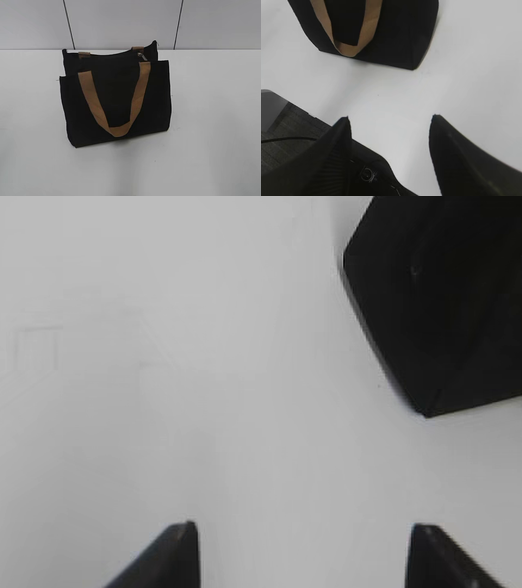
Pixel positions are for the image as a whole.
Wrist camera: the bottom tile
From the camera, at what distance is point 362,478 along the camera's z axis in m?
0.396

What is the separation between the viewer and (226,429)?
15.33 inches

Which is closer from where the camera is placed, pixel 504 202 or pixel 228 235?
pixel 504 202

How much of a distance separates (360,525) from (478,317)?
0.158 meters

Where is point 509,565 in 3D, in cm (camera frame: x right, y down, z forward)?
(17.2, 12.0, 39.4)

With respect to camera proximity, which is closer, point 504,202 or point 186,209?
point 504,202

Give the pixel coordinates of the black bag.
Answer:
(471, 297)

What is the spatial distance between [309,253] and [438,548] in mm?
399

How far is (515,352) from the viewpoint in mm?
414

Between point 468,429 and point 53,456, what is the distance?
0.294 m

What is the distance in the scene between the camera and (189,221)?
472mm

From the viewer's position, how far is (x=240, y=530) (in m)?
0.362

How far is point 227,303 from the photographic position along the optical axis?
0.439 meters

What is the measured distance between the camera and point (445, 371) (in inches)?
16.37

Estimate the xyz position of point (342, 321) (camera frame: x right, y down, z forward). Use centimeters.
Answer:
(6.3, -5.4, 45.0)

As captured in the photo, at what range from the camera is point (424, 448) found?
42.0cm

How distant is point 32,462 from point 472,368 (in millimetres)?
298
